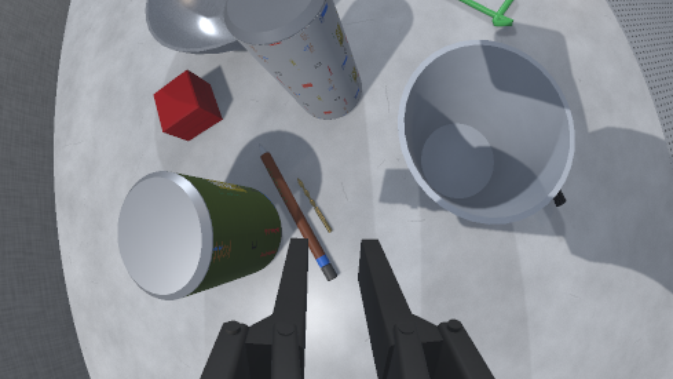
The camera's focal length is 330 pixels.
**Which sits closer to the camera, the cup at x=486, y=131 or the can at x=194, y=233, in this frame?
(a) the can (b) the cup**
a

**Which sits closer to the camera, the surface at x=164, y=219 or the pen at x=297, y=214, in this frame?
(a) the pen at x=297, y=214 (b) the surface at x=164, y=219**
b

**Which sits closer to the camera, the surface at x=669, y=119 or the surface at x=460, y=88, in this frame?
(a) the surface at x=460, y=88 (b) the surface at x=669, y=119**
a

**Which sits closer to the camera, the surface at x=456, y=87 or the cube at x=186, y=106, in this frame?
(a) the surface at x=456, y=87 (b) the cube at x=186, y=106**
a

**Which sits closer to the camera, the surface at x=450, y=266 or the surface at x=231, y=148, in this frame?
(a) the surface at x=450, y=266 (b) the surface at x=231, y=148**
a

**How far away does the surface at x=344, y=217 sit from the point where this was shot?
(a) 25 centimeters (b) 54 centimeters**
a

**Straight-line distance, the pen at x=297, y=214 to the can at x=194, y=233?
(a) 10 centimeters (b) 20 centimeters**
a

